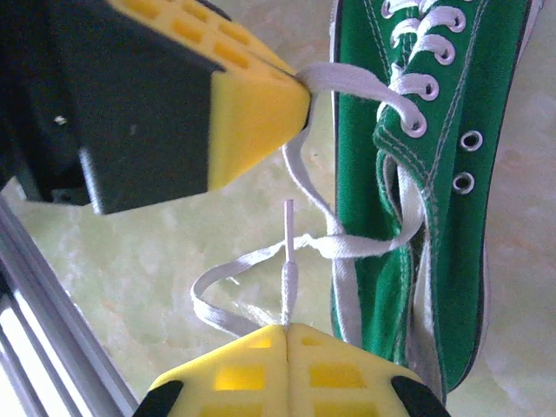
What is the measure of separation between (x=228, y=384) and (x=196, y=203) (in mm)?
167

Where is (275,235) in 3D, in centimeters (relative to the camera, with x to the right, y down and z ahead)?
(-0.3, 1.6, 20.0)

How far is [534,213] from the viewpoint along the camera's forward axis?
0.489 feet

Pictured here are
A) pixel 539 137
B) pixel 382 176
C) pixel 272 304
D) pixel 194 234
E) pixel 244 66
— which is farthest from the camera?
pixel 194 234

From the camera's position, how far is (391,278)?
138 millimetres

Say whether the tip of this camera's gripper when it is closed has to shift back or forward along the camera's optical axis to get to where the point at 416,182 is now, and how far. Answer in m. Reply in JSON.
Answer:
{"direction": "forward", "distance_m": 0.020}

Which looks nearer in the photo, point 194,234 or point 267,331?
point 267,331

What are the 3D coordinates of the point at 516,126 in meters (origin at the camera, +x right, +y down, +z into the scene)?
(0.110, -0.039, 0.156)

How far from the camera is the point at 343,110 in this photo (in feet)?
0.534

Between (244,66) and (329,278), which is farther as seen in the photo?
(329,278)

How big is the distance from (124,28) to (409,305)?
120 millimetres

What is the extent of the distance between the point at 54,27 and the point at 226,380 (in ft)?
0.258

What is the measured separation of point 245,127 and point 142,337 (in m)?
0.202

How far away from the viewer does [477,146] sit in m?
0.131

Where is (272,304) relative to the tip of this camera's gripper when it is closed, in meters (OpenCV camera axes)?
(-0.006, 0.019, 0.103)

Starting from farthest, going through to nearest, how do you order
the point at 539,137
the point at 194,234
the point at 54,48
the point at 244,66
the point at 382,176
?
the point at 194,234 > the point at 539,137 > the point at 382,176 > the point at 244,66 > the point at 54,48

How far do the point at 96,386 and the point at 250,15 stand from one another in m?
0.286

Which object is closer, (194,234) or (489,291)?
(489,291)

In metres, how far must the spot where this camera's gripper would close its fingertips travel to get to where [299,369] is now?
0.027

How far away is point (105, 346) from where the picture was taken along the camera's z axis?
0.246m

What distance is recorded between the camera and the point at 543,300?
144 millimetres

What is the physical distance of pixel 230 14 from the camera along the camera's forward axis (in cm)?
23.6

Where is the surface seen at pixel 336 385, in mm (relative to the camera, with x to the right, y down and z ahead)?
(12, 36, 69)

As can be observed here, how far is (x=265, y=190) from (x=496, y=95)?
12.5 cm

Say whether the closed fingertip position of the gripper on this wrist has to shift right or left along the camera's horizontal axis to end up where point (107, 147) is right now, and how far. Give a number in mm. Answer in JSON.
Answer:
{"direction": "left", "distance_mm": 44}

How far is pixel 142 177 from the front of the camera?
90 millimetres

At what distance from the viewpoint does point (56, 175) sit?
0.327 feet
